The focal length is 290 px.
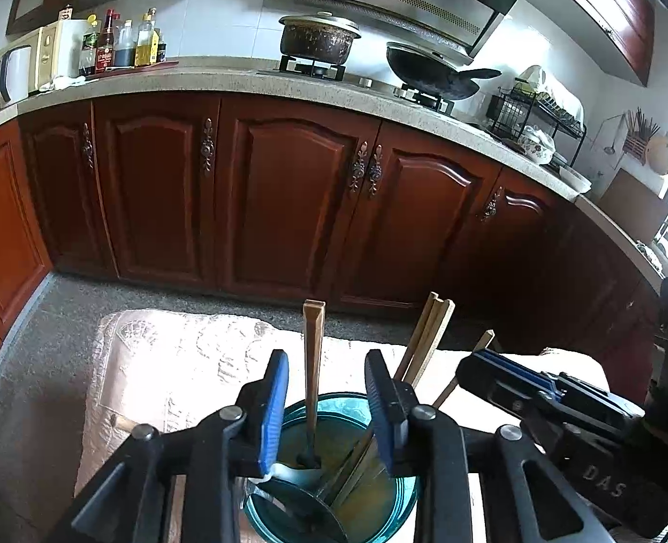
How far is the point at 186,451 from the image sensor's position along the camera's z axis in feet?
0.21

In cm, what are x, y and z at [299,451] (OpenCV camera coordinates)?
(-2.6, 14.0, 19.6)

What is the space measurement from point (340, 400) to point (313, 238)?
72.3 cm

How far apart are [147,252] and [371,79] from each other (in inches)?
44.15

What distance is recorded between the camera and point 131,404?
0.23 meters

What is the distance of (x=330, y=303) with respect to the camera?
1073 millimetres

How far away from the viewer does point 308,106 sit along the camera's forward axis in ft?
2.08

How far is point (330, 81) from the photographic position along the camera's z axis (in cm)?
68.4

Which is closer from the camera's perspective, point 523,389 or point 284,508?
point 523,389

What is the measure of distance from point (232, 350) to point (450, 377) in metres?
0.27

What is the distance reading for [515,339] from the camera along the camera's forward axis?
1084 mm

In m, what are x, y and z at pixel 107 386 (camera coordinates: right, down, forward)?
(-0.253, 0.126, 0.236)

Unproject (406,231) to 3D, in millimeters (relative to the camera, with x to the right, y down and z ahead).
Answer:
(226, -126, 889)

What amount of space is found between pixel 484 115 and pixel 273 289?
4.117ft

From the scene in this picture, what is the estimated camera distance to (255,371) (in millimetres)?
290

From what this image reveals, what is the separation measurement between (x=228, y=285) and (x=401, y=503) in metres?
0.95

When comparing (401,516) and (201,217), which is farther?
(201,217)

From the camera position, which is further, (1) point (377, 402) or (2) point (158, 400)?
(2) point (158, 400)

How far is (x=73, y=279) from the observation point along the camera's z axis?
901 mm

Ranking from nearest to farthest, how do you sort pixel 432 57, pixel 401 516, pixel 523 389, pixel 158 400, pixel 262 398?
pixel 262 398
pixel 523 389
pixel 401 516
pixel 158 400
pixel 432 57

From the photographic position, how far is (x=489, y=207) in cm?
83.7

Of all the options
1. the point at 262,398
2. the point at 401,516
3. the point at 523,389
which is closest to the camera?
the point at 262,398

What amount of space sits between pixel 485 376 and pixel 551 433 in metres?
0.05
